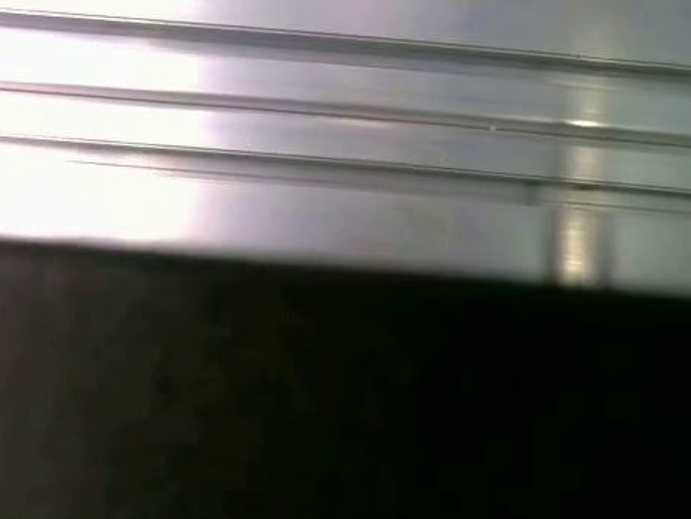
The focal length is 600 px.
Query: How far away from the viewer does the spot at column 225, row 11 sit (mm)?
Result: 194 mm
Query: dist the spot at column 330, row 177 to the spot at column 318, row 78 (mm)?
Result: 32 mm
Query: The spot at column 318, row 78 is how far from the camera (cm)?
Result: 19.4 cm
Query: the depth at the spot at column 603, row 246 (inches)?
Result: 7.4 in
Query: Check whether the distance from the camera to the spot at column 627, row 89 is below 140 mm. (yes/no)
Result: No
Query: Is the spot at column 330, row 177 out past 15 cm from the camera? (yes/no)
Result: Yes
